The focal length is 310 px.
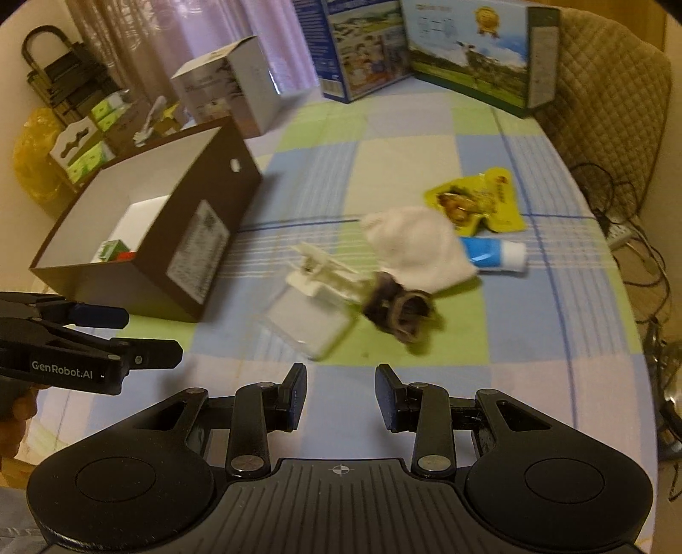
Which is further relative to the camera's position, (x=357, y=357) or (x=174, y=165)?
(x=174, y=165)

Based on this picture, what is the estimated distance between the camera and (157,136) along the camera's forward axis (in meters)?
0.993

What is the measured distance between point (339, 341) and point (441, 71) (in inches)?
20.55

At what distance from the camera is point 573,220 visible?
27.8 centimetres

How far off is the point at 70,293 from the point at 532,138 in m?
0.721

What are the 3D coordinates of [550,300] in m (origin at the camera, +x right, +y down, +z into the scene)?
(0.188, 0.004, 0.242)

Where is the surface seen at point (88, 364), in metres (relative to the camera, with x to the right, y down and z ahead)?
(-0.122, 0.033, 0.116)

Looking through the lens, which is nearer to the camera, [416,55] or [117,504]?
[117,504]

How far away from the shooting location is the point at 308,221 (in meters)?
0.365

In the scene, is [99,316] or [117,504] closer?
[117,504]

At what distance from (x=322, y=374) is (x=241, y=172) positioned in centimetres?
27.9

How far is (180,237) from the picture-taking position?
0.929ft

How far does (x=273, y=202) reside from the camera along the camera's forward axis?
40.0cm

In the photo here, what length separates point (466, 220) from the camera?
0.986 ft

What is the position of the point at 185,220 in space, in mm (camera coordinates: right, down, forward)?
(-156, -76, 290)

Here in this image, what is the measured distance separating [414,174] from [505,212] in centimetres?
12.4

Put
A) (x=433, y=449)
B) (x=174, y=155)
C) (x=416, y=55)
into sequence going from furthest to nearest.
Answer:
1. (x=416, y=55)
2. (x=174, y=155)
3. (x=433, y=449)

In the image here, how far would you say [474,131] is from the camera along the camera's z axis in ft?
1.295

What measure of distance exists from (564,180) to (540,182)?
0.124ft

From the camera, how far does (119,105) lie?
100.7 centimetres

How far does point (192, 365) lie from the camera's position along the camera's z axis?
292 mm

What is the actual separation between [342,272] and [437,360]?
0.108 m

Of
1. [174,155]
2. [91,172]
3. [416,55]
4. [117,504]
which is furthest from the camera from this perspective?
[91,172]
